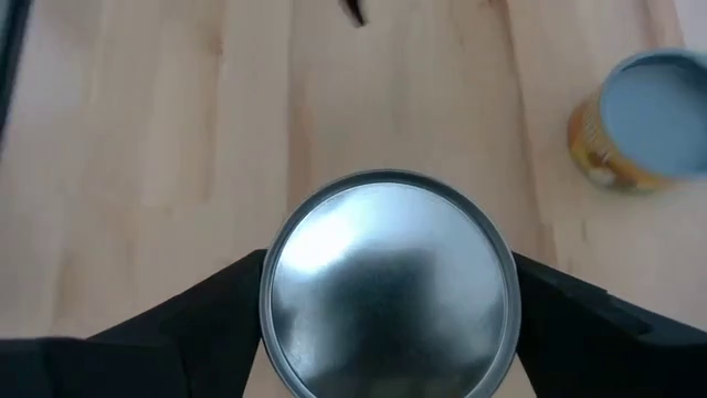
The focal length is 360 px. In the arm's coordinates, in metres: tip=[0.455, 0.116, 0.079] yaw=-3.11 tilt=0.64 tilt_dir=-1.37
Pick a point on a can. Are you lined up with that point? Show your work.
Can: pixel (387, 299)
Going straight down, the gripper lands at: (387, 263)
Error right in the picture ≈ 0.000 m
Error up in the picture ≈ -0.011 m
Picture right, in the arm's axes = (cos(yaw), sin(yaw)) = (cos(-3.11), sin(-3.11)) = (-1.000, -0.032)
Picture up, in the arm's axes = (-sin(yaw), cos(yaw)) = (0.032, -1.000)
Move = error right × picture right + error up × picture up = 0.000 × (-1.000, -0.032) + (-0.011) × (0.032, -1.000) = (0.000, 0.011) m
Target = tip + move = (0.455, 0.116) + (0.000, 0.011) = (0.455, 0.127) m
Length of the move = √(0.000² + 0.011²) = 0.011 m
Lined up (within 0.02 m)? 0.011 < 0.02, so yes
